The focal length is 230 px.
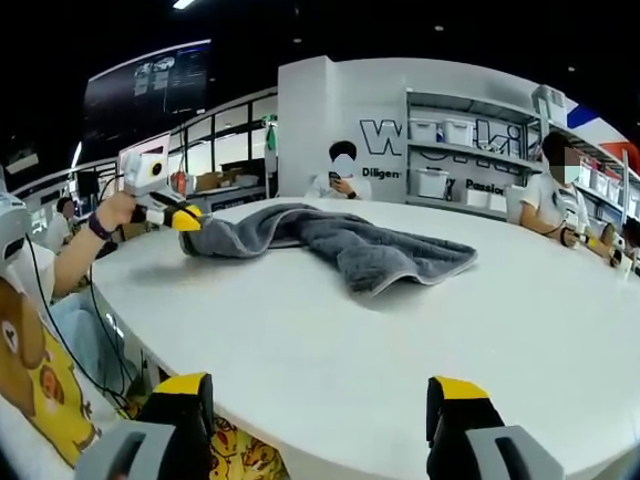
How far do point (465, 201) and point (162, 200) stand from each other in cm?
243.2

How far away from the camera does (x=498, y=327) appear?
0.204 m

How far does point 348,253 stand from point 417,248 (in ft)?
0.507

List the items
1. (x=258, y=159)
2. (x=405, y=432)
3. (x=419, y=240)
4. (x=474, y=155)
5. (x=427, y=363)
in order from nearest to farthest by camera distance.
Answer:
1. (x=405, y=432)
2. (x=427, y=363)
3. (x=419, y=240)
4. (x=474, y=155)
5. (x=258, y=159)

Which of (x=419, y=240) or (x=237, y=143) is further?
(x=237, y=143)

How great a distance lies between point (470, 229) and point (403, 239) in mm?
466

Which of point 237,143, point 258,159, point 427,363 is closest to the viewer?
point 427,363

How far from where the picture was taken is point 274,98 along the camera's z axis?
3456 millimetres

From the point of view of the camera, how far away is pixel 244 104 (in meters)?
3.689

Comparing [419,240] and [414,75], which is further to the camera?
[414,75]

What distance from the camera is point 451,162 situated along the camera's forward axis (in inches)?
94.31

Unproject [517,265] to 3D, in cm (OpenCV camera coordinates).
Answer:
(44.2, 4.2, 38.4)

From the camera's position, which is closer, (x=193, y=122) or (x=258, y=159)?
(x=258, y=159)

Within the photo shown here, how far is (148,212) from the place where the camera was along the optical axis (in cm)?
30.2

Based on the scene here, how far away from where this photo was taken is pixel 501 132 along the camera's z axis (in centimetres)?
202.1

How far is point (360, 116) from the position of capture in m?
2.652

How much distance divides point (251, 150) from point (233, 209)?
325.6 cm

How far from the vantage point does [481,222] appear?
2.758ft

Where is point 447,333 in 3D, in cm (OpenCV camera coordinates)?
(13.8, 9.7, 20.9)

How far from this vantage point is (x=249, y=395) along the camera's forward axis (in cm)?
14.5

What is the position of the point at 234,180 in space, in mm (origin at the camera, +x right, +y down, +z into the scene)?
(-1173, -838, 3009)

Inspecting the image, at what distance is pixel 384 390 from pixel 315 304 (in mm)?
144

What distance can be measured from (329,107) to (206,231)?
9.077 feet
